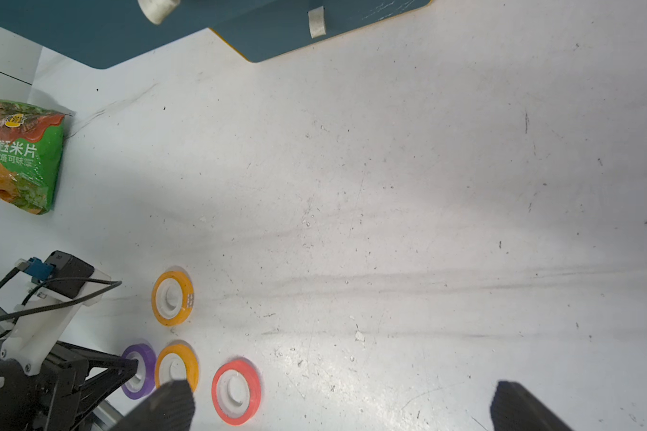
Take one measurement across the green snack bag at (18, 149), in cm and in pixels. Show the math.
Actual size ≈ 13.4 cm
Opposite edges: (7, 201), (29, 104)
Size in pixels = √((29 - 7)² + (201 - 104)²) = 99 px
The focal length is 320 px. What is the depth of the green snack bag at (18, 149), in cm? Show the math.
Depth = focal length × actual size / size in pixels = 320 × 13.4 / 99 = 43.3 cm
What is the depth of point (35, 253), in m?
0.462
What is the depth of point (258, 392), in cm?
29.5
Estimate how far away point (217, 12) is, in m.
0.150
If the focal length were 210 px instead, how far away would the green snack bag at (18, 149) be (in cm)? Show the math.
Depth = focal length × actual size / size in pixels = 210 × 13.4 / 99 = 28.4 cm
